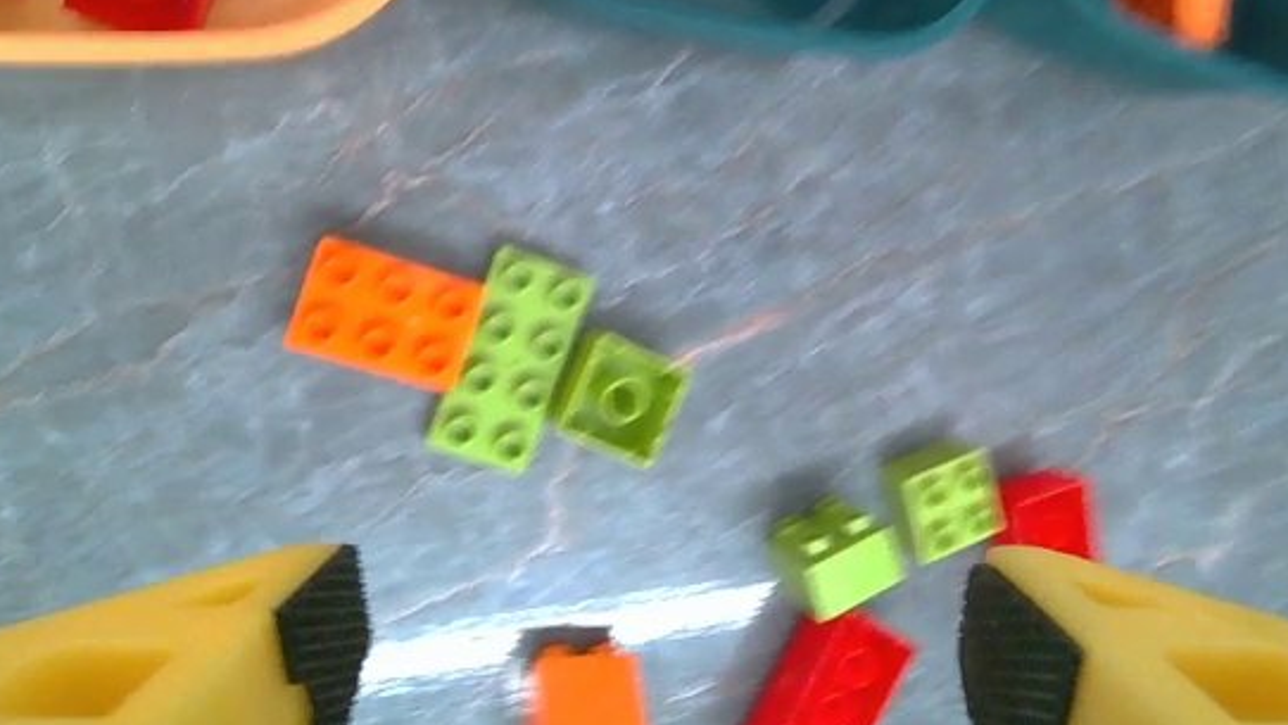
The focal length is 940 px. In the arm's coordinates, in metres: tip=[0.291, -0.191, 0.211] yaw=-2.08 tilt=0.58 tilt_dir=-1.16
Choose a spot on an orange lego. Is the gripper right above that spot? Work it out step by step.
Orange lego: at (381, 312)
Where the gripper would land: (435, 367)
Error right in the picture ≈ -0.015 m
Error up in the picture ≈ 0.016 m
Picture right, in the arm's axes = (cos(yaw), sin(yaw)) = (cos(-2.08), sin(-2.08)) = (-0.487, -0.873)
Picture up, in the arm's axes = (-sin(yaw), cos(yaw)) = (0.873, -0.487)
Move = error right × picture right + error up × picture up = -0.015 × (-0.487, -0.873) + 0.016 × (0.873, -0.487) = (0.021, 0.005) m
New position = tip + move = (0.291, -0.191) + (0.021, 0.005) = (0.312, -0.186) m
Length of the move = √(0.021² + 0.005²) = 0.022 m
Lined up (within 0.02 m)? 0.022 ≥ 0.02, so no
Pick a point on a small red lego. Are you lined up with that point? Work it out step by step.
Small red lego: at (840, 669)
Where the gripper would land: (435, 367)
Error right in the picture ≈ 0.129 m
Error up in the picture ≈ -0.108 m
Picture right, in the arm's axes = (cos(yaw), sin(yaw)) = (cos(-2.08), sin(-2.08)) = (-0.487, -0.873)
Picture up, in the arm's axes = (-sin(yaw), cos(yaw)) = (0.873, -0.487)
Move = error right × picture right + error up × picture up = 0.129 × (-0.487, -0.873) + (-0.108) × (0.873, -0.487) = (-0.157, -0.060) m
New position = tip + move = (0.291, -0.191) + (-0.157, -0.060) = (0.134, -0.251) m
Length of the move = √((-0.157)² + (-0.060)²) = 0.168 m
Lined up (within 0.02 m)? 0.168 ≥ 0.02, so no
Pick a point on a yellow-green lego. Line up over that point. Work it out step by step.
Yellow-green lego: at (835, 555)
Where the gripper would land: (435, 367)
Error right in the picture ≈ 0.123 m
Error up in the picture ≈ -0.066 m
Picture right, in the arm's axes = (cos(yaw), sin(yaw)) = (cos(-2.08), sin(-2.08)) = (-0.487, -0.873)
Picture up, in the arm's axes = (-sin(yaw), cos(yaw)) = (0.873, -0.487)
Move = error right × picture right + error up × picture up = 0.123 × (-0.487, -0.873) + (-0.066) × (0.873, -0.487) = (-0.118, -0.075) m
New position = tip + move = (0.291, -0.191) + (-0.118, -0.075) = (0.173, -0.266) m
Length of the move = √((-0.118)² + (-0.075)²) = 0.140 m
Already lined up (within 0.02 m)? 0.140 ≥ 0.02, so no
